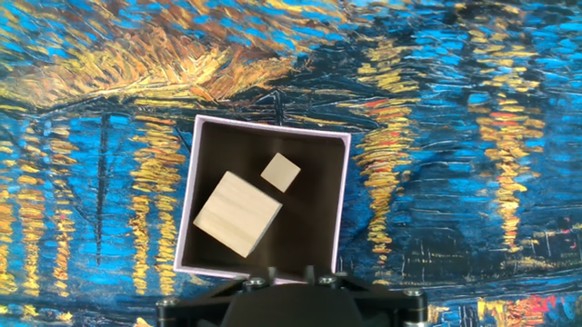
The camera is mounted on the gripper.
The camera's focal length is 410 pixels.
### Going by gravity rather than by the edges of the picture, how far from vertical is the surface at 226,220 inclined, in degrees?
89°

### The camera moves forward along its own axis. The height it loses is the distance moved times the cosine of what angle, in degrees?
5°

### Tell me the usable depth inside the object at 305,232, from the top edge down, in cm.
6.1 cm

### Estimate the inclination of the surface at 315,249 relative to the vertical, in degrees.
83°

